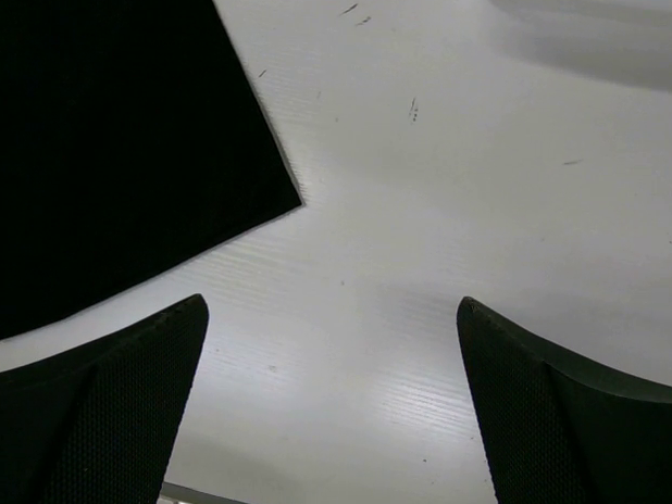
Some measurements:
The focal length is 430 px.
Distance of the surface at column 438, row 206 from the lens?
12.3 in
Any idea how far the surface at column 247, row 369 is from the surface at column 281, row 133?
7.4 in
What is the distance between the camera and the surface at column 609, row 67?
11.5 in
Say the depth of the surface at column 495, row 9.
11.7 in
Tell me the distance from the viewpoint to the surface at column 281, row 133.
12.7 in
